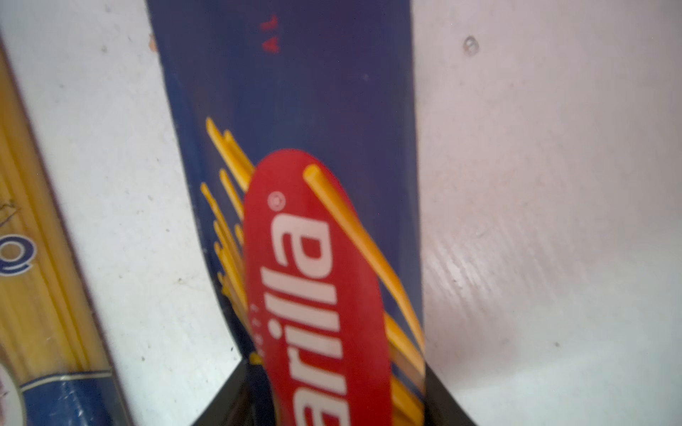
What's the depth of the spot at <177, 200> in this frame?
4.4in
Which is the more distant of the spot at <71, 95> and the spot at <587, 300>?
the spot at <71, 95>
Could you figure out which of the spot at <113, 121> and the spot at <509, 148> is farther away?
the spot at <113, 121>
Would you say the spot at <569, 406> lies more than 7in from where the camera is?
nope
